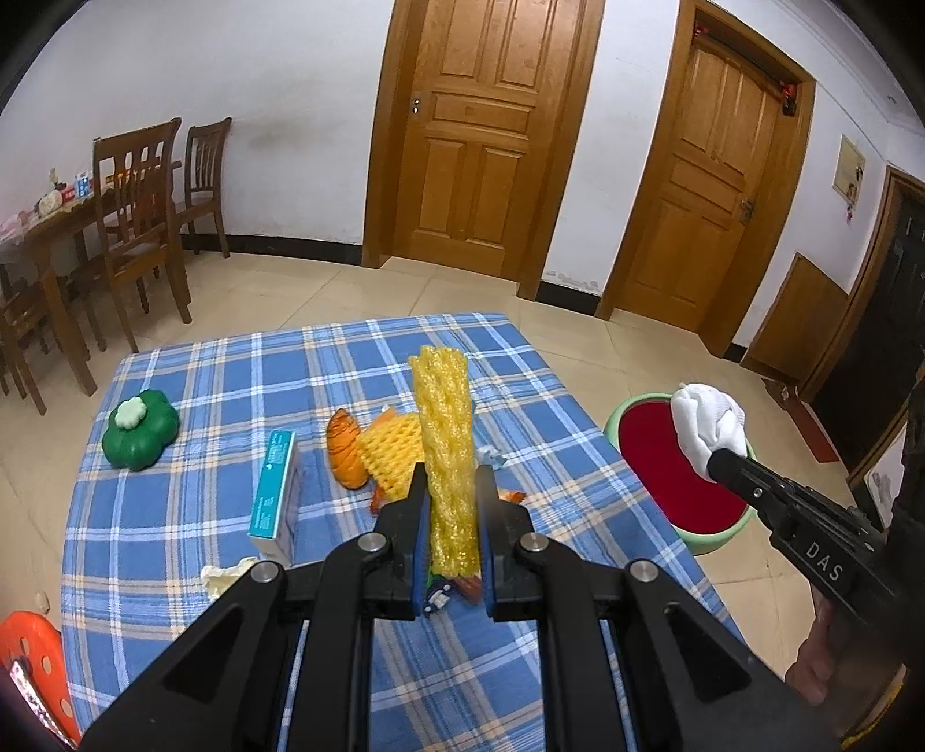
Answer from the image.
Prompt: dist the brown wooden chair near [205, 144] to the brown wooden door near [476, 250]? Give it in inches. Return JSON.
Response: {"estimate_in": 72.9}

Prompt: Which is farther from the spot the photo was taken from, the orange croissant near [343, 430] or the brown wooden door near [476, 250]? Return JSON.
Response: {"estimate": "brown wooden door"}

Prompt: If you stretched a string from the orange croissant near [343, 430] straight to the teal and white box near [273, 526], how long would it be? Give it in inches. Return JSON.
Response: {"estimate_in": 3.9}

